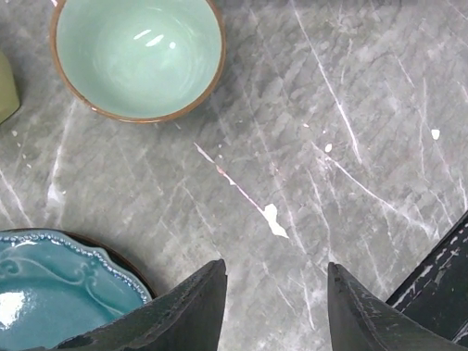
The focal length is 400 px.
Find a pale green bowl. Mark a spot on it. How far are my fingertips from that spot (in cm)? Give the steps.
Where the fingertips would meet: pixel (275, 271), depth ≈ 14.9 cm
Pale green bowl: pixel (138, 48), depth ≈ 31.8 cm
Forward = object depth − fingertip depth = 31.8 − 14.9 = 16.9 cm
Right of the fingertips ≈ -11.7 cm
Down from the fingertips ≈ -15.9 cm
Distance = √(forward² + right² + down²) = √(16.9² + (-11.7)² + (-15.9)²) = 26.0 cm
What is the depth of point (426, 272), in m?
0.366
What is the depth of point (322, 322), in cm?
34.7
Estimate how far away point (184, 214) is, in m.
0.339
